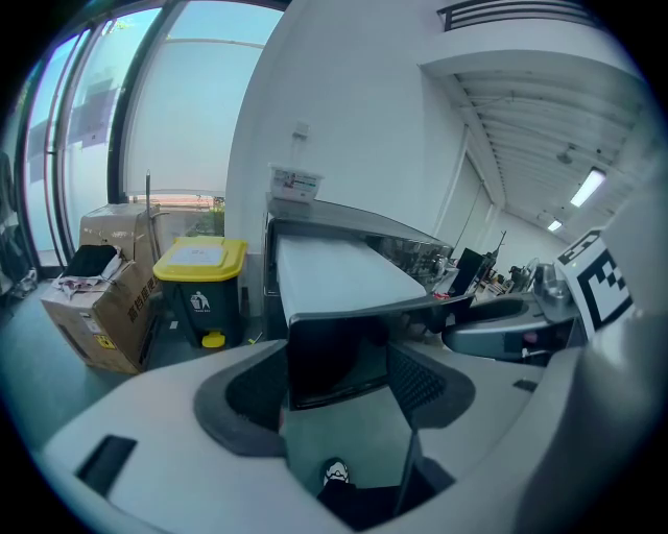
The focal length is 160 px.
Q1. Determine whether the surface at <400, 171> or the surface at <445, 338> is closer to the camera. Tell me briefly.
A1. The surface at <445, 338> is nearer the lens.

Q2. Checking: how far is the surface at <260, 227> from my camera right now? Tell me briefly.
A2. It's roughly 925 mm from the lens.

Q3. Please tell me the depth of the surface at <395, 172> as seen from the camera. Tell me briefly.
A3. The camera is 1199 mm from the surface at <395, 172>.

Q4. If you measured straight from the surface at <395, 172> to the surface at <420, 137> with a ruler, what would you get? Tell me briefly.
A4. About 486 mm, straight-line.

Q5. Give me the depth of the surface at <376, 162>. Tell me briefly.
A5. Somewhere near 1074 mm.

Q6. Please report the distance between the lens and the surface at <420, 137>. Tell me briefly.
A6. Roughly 1120 mm.

